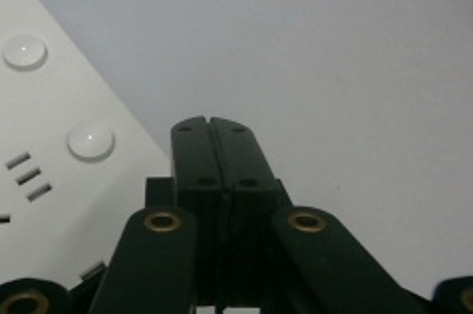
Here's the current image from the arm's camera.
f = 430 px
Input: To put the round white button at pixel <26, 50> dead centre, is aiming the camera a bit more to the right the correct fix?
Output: no
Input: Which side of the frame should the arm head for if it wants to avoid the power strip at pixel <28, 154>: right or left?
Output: right
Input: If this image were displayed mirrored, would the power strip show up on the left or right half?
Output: right
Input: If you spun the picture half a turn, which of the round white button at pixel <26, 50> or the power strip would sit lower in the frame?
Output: the round white button
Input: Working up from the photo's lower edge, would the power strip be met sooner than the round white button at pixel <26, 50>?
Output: yes
